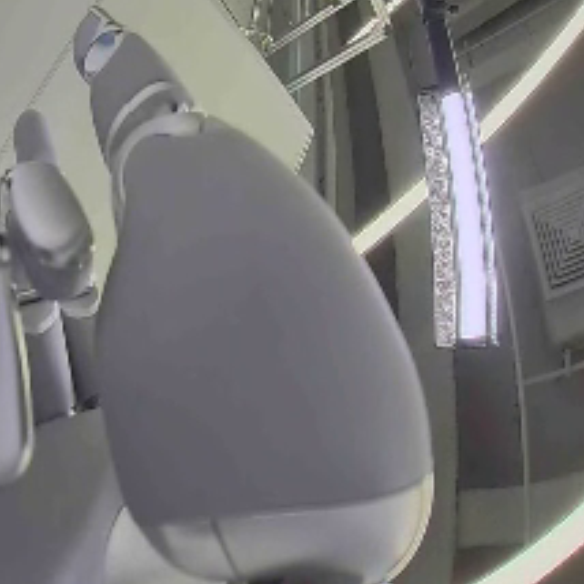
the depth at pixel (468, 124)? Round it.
around 67 centimeters
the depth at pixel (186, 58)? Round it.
around 113 centimeters
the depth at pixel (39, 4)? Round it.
around 80 centimeters
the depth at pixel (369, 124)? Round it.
around 288 centimeters
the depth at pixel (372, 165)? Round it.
around 281 centimeters
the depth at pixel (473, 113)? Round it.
around 67 centimeters
